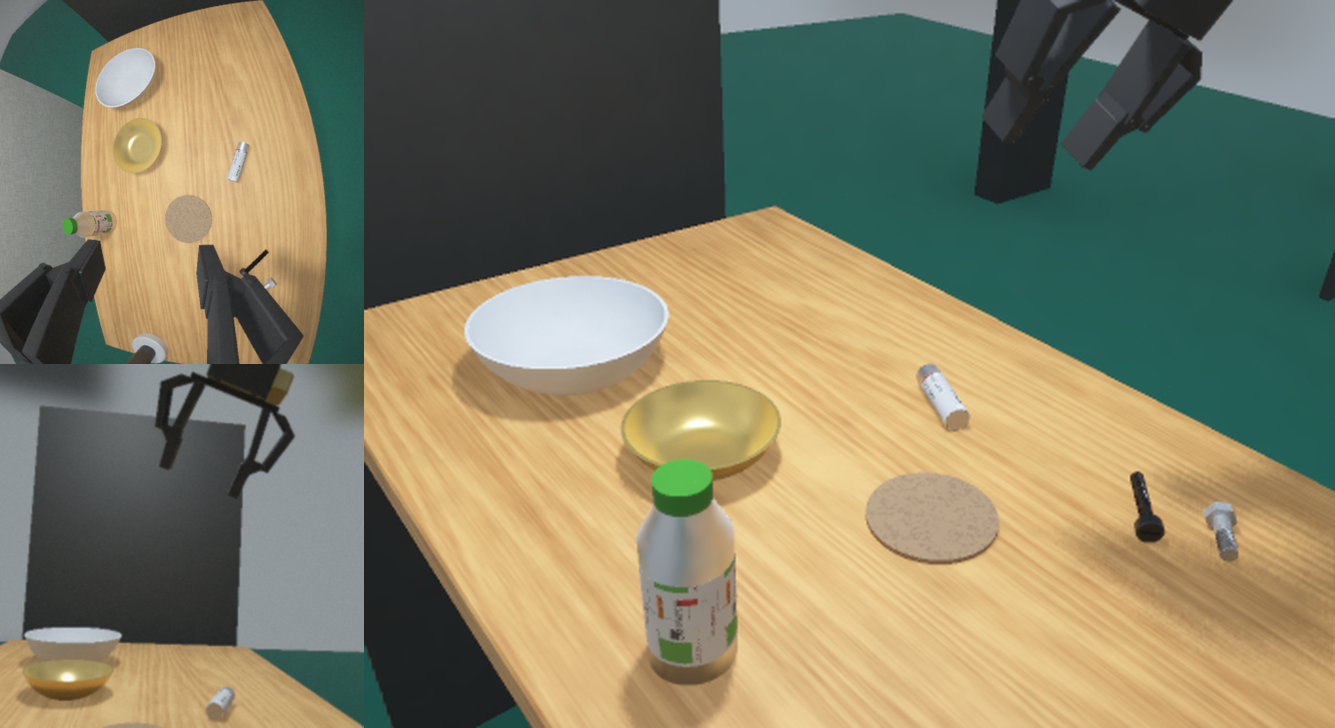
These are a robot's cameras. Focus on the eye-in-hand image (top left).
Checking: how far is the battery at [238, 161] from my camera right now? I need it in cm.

around 33.7 cm

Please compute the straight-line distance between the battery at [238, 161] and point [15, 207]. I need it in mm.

around 702 mm

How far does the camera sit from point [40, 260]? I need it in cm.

around 58.6 cm

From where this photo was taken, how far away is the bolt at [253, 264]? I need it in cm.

around 32.1 cm

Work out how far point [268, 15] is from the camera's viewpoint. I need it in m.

around 0.353 m

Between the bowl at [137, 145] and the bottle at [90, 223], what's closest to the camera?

the bottle

